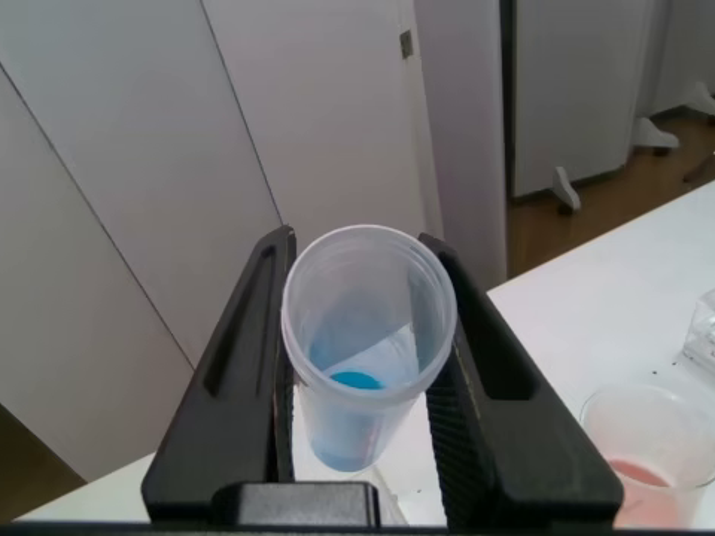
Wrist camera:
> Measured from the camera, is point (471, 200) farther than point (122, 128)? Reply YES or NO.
YES.
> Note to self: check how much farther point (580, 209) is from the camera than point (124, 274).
Around 638 mm.
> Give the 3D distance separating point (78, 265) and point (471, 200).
Around 1009 mm.
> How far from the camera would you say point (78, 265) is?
Around 1052 mm.
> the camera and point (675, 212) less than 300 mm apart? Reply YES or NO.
NO.
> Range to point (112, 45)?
Around 892 mm.
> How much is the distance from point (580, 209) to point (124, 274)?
Around 1517 mm.
